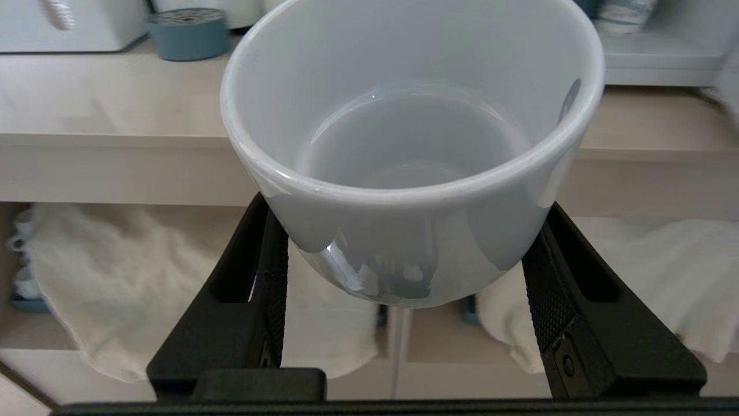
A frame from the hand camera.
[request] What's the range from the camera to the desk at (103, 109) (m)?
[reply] 0.446m, roughly.
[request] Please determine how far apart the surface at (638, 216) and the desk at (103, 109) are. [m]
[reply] Just about 0.655m.
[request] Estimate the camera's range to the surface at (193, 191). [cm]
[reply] Roughly 45.0cm.
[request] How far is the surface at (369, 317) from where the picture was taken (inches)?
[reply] 28.2in from the camera.
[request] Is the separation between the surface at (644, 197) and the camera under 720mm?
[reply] Yes
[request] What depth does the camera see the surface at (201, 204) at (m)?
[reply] I'd estimate 0.464m.
